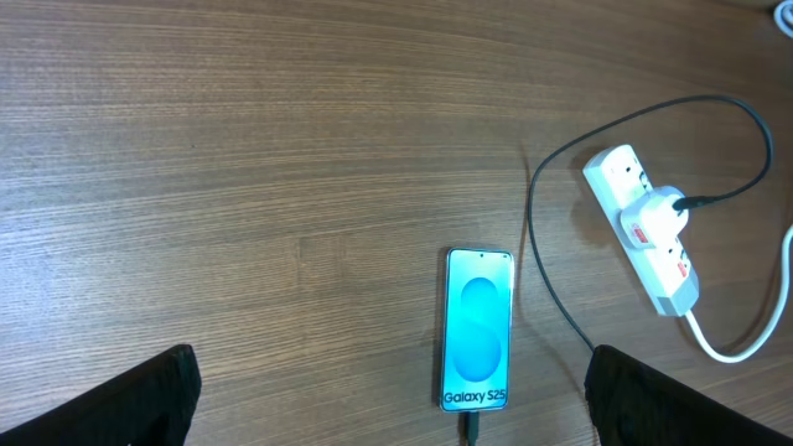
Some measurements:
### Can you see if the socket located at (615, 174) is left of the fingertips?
no

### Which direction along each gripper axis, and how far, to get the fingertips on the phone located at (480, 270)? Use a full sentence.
Move the gripper 3.0 inches to the right, 5.1 inches down and 9.6 inches forward.

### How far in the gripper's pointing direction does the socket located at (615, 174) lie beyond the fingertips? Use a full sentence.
For the fingertips to be even with the socket located at (615, 174), the arm must advance 13.1 inches.

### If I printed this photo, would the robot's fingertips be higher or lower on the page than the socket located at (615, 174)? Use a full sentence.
The robot's fingertips are lower in the photo.

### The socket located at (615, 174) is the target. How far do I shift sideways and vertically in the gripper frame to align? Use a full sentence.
Move the gripper 9.1 inches to the right and 2.6 inches down.

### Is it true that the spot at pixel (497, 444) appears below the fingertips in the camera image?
Yes.

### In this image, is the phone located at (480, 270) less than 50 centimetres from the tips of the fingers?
yes

